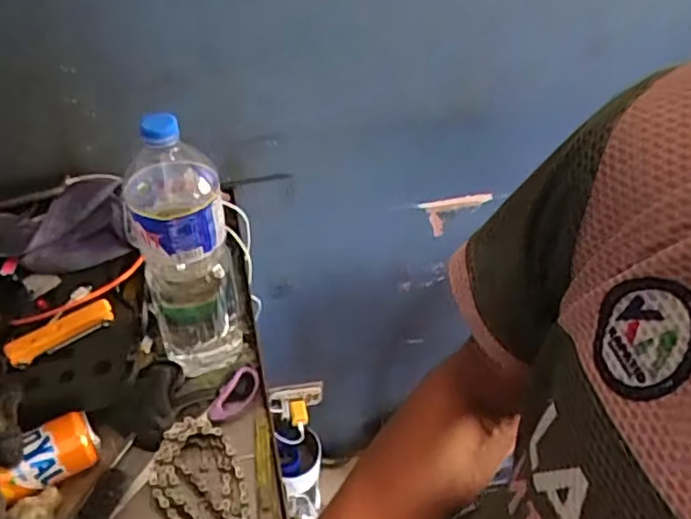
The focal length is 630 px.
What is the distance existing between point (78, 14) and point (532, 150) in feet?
2.386

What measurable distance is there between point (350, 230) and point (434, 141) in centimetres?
20.8

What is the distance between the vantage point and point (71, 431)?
0.591 metres

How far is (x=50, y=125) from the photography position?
0.876 metres

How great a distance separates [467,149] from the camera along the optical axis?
1.022 metres

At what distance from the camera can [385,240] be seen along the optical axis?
1.104m

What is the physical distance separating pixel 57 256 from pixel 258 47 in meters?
0.395

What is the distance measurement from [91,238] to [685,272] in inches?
26.00

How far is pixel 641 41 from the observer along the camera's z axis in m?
1.016

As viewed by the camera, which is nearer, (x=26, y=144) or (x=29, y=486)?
(x=29, y=486)

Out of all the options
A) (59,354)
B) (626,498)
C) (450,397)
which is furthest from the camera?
(59,354)

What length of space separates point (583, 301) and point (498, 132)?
79.2cm

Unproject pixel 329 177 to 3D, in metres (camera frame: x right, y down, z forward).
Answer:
(-0.025, -0.129, 0.988)

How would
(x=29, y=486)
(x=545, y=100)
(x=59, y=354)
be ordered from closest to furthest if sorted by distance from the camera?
(x=29, y=486) → (x=59, y=354) → (x=545, y=100)

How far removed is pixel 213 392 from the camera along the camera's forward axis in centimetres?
67.0

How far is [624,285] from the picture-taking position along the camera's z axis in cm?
25.6

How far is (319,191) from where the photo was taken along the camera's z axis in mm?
1012

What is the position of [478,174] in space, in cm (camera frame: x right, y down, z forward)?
(22.3, -14.2, 106.2)

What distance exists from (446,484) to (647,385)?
244 millimetres

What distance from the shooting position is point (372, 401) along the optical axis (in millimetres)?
1423

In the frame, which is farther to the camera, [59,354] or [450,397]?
[59,354]

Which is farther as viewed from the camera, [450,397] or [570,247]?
[450,397]

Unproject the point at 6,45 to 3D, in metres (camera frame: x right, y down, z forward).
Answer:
(-0.389, -0.246, 0.700)
